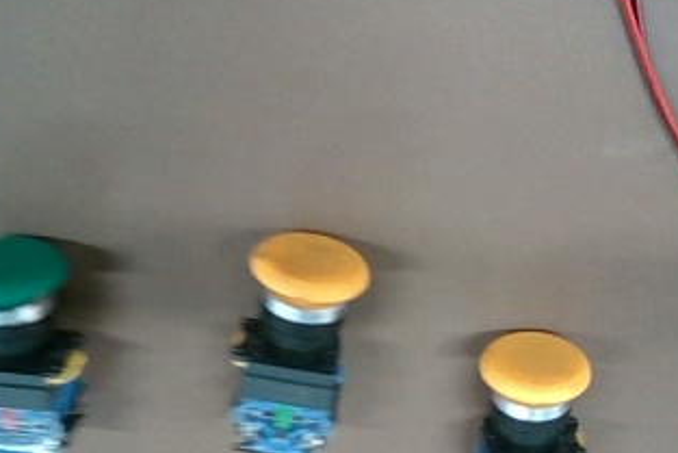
Quick one: in the image, is the green-capped button seen at 3,272 right of the yellow-capped button seen at 313,272 or left of it?
Left.
In the robot's view, is the yellow-capped button seen at 313,272 wider than 2.5 inches? Answer yes or no.
No.
